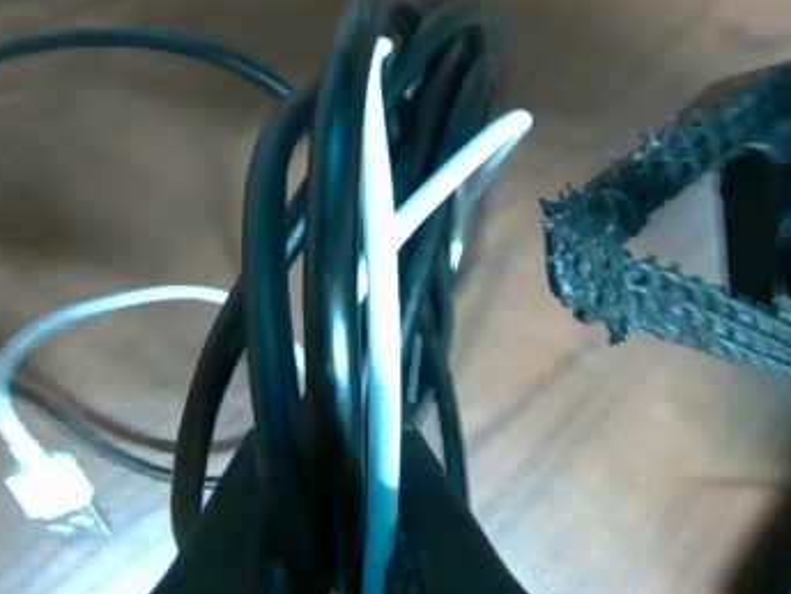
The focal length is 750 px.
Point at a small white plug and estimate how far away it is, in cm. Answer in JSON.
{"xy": [49, 486], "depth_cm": 26.9}
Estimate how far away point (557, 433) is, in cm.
34.3
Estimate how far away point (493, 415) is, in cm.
33.4
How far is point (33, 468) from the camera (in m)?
0.268
